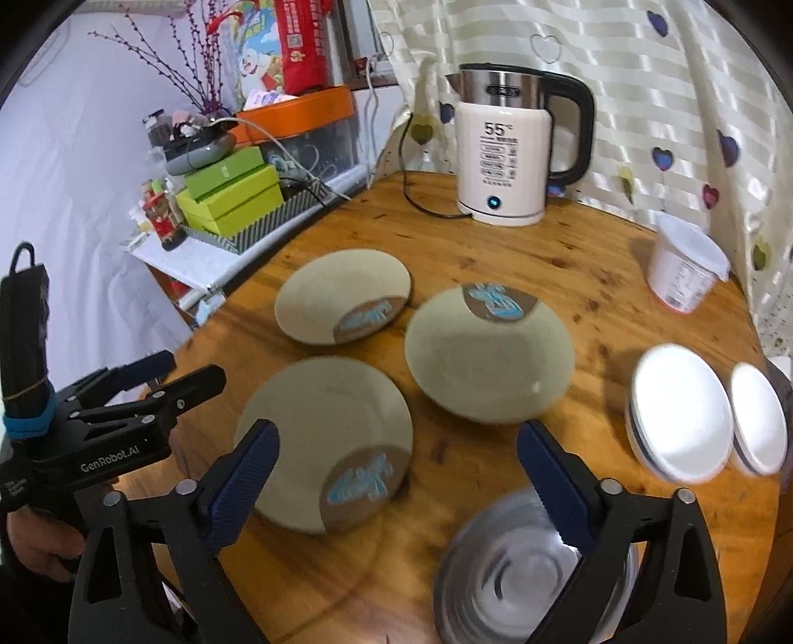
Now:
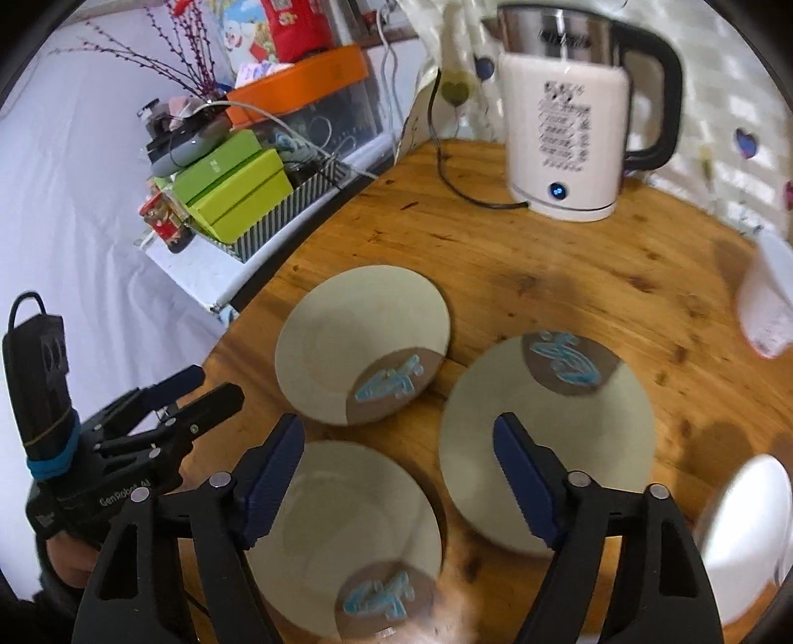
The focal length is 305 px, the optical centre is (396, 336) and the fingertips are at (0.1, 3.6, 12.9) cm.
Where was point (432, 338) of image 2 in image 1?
[398, 290]
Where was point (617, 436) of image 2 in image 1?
[539, 351]
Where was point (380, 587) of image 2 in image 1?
[361, 472]
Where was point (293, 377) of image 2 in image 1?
[290, 320]
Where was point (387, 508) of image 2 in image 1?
[365, 401]
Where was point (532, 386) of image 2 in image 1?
[471, 318]
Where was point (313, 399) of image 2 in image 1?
[306, 331]
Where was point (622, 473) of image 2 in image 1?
[545, 377]
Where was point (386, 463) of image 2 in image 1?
[364, 366]
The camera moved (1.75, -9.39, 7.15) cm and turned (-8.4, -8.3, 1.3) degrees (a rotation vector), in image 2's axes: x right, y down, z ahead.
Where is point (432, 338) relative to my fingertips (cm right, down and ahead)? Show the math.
Match in image 1: (398, 290)
Lens distortion: small
Without the rotation = (398, 290) rotated by (8.4, 8.3, -1.3) degrees = (442, 241)
Shift in y = 241 - 338 = -97 px
Pixels from centre = 241 - 336 = -95 px
Depth = (focal length × move down - pixels from centre × move ahead) / shift = (305 × (-9.39) - (-95) × 7.15) / (-97) = (-2863.95 - (-679.25)) / (-97) = -2184.7 / (-97) = 22.5 cm
Right of the camera = (x - centre x) × depth / focal length = (432 - 396) × 22.5 / 305 = 2.7 cm
Down from the camera = (y - centre y) × depth / focal length = (338 - 336) × 22.5 / 305 = 0.1 cm
Offset = (right, down, depth) - fingertips = (2.7, 0.1, 22.5) - (0.1, 3.6, 12.9) = (2.6, -3.5, 9.6) cm
Between the fingers? no
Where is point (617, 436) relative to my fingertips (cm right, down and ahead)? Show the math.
Match in image 1: (539, 351)
Lens distortion: too large to triangulate
Depth by eye ≈ 15.2 cm
Right of the camera ≈ 14.4 cm
Down from the camera ≈ 6.6 cm
Offset = (right, down, depth) - fingertips = (14.4, 6.6, 15.2) - (0.1, 3.6, 12.9) = (14.3, 3.0, 2.3) cm
Between the fingers? no
